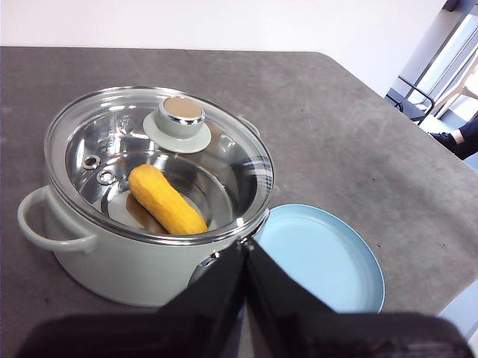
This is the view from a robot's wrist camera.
Query: Along the tool's pointing axis, how far past the tip is the corn located at (168, 200) in inches? No need to be exact. Don't use digits.
Result: nine inches
Query: How far apart sideways are the gripper tips and the corn located at (168, 200), and in what direction in inches? No need to be exact. Don't use digits.
Result: left by three inches
